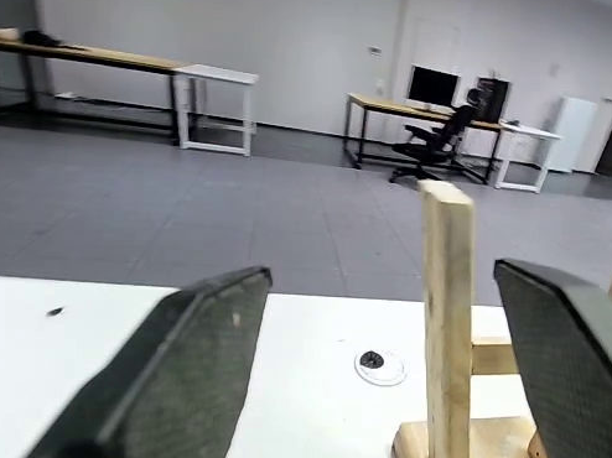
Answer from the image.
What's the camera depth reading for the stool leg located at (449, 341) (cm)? 19.1 cm.
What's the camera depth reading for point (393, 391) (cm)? 35.4 cm.
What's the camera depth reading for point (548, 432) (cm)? 6.4 cm.
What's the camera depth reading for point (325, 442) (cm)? 30.2 cm.
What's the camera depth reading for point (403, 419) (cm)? 32.6 cm.
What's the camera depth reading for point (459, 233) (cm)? 17.2 cm.
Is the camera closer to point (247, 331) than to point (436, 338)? Yes.
